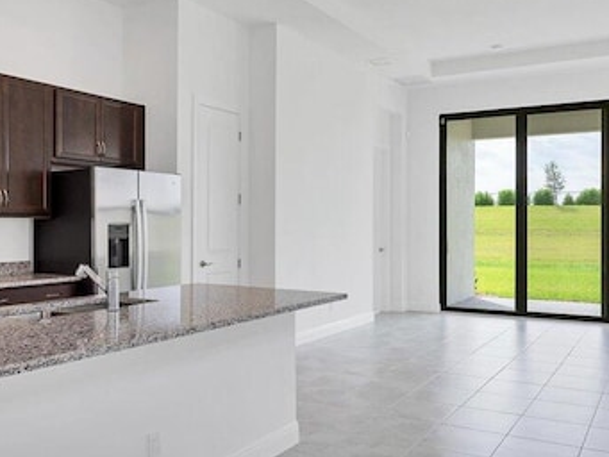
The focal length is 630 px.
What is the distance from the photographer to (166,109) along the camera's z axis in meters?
5.20

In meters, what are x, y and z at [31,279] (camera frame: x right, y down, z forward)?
(-1.82, 0.34, 4.36)

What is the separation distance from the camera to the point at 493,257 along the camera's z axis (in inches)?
322

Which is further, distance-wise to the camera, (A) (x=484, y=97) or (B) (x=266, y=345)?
(A) (x=484, y=97)

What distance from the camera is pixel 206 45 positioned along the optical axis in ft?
18.0

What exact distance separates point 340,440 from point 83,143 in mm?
2893

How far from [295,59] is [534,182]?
3583 mm

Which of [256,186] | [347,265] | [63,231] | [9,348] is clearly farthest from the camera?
[347,265]

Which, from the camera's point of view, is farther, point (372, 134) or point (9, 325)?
point (372, 134)

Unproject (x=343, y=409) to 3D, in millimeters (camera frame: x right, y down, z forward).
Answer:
(262, 1181, 4154)

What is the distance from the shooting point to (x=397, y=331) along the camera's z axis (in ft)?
23.1

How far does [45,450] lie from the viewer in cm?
222

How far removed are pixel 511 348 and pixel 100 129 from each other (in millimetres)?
4162

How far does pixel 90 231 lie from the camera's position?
14.5 ft

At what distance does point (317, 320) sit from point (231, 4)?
317 centimetres

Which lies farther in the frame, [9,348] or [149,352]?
[149,352]

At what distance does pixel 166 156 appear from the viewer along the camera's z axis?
17.0ft

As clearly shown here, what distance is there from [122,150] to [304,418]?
263 cm

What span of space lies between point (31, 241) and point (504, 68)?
5545mm

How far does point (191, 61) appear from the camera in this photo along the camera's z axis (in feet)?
17.4

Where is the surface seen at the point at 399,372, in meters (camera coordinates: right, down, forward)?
(0.77, 1.17, 5.13)

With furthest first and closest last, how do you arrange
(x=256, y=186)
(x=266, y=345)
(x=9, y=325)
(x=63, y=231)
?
(x=256, y=186), (x=63, y=231), (x=266, y=345), (x=9, y=325)

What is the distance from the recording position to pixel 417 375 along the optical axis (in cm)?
501
